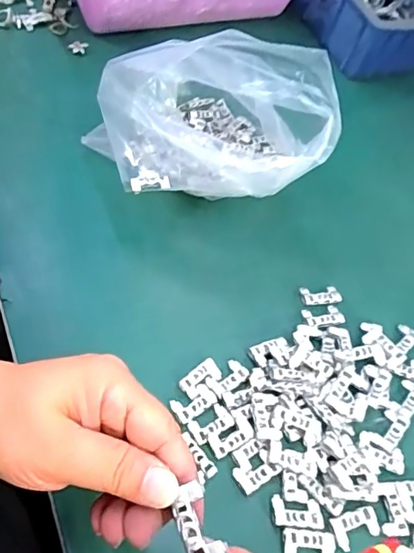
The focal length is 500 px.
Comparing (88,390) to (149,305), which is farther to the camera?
(149,305)

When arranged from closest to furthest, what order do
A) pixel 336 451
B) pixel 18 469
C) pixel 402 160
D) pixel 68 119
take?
1. pixel 18 469
2. pixel 336 451
3. pixel 68 119
4. pixel 402 160

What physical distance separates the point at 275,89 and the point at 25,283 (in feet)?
0.802

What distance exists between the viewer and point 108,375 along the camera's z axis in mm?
220

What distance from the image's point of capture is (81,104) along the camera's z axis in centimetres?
47.0

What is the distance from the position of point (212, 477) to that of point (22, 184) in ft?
0.911

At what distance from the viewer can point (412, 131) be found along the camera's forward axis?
1.834 ft

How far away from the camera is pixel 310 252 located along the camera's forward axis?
0.444 m

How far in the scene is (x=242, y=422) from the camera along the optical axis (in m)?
0.346

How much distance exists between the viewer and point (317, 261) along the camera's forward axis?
0.441m

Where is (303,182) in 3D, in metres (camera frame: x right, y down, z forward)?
(0.085, -0.089, 0.481)

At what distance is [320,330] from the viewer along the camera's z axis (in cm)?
39.8

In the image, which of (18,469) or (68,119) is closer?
(18,469)

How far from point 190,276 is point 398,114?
1.055 feet

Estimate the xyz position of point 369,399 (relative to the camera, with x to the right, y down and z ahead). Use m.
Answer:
(0.108, 0.084, 0.375)

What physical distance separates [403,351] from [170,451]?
249mm

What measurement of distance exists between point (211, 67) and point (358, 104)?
0.200 metres

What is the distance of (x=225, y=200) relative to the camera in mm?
443

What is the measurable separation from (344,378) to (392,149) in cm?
27.4

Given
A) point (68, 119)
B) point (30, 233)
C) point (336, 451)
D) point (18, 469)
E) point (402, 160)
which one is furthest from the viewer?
point (402, 160)

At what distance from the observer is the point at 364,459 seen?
0.354m

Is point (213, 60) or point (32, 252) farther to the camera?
point (213, 60)

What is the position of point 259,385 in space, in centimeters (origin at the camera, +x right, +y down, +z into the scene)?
(3.3, 7.4, 36.1)
